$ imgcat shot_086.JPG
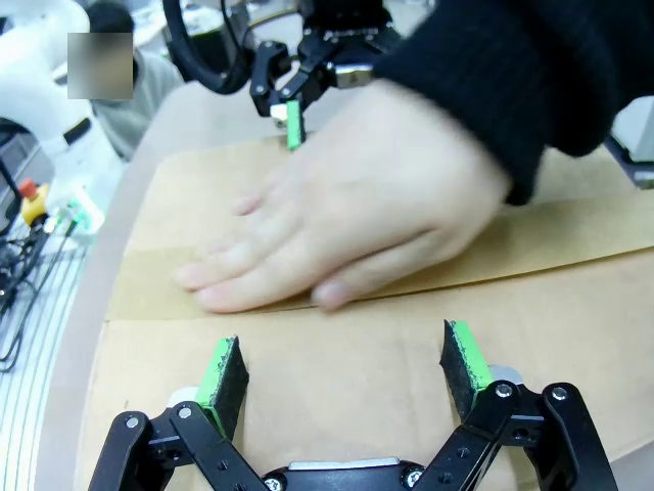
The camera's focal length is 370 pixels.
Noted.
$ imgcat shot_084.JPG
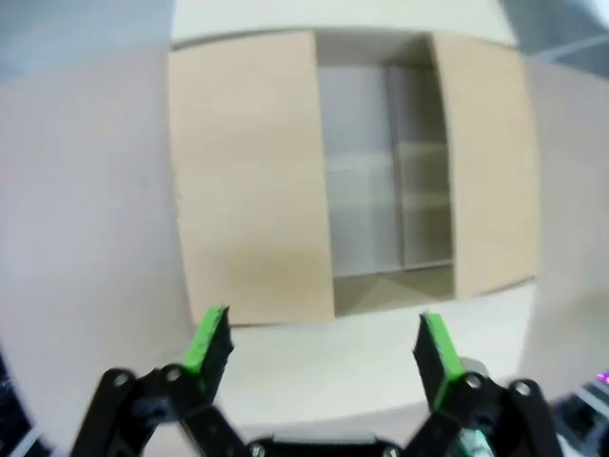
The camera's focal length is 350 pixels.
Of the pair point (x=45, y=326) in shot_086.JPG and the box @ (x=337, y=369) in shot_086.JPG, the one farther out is point (x=45, y=326) in shot_086.JPG.
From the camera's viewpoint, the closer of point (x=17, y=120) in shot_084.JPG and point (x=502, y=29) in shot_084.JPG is point (x=502, y=29) in shot_084.JPG.
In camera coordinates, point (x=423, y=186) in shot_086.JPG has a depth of 139 millimetres.
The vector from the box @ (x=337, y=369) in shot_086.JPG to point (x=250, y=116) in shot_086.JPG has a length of 434 millimetres.
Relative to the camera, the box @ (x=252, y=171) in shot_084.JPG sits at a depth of 278 millimetres.
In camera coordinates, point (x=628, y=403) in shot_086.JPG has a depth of 108 millimetres.
